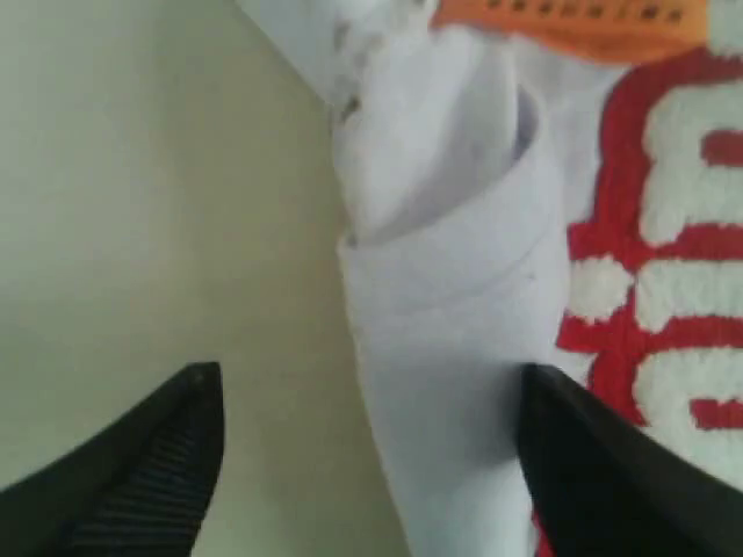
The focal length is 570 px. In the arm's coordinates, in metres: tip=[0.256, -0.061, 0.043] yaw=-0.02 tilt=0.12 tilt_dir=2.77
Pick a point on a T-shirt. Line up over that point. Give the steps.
T-shirt: pixel (454, 302)
Spot straight below the gripper: (378, 398)
Gap right in the picture ≈ 0.015 m
Gap up in the picture ≈ 0.021 m
Picture right, in the arm's axes = (cos(yaw), sin(yaw)) = (cos(-0.02), sin(-0.02)) = (1.000, -0.020)
Picture up, in the arm's axes = (-sin(yaw), cos(yaw)) = (0.020, 1.000)
Move = gap right × picture right + gap up × picture up = 0.015 × (1.000, -0.020) + 0.021 × (0.020, 1.000) = (0.015, 0.021) m
Goal = tip + move = (0.256, -0.061) + (0.015, 0.021) = (0.271, -0.040) m
Length of the move = √(0.015² + 0.021²) = 0.026 m
Lined up already (within 0.02 m)? 0.026 ≥ 0.02, so no
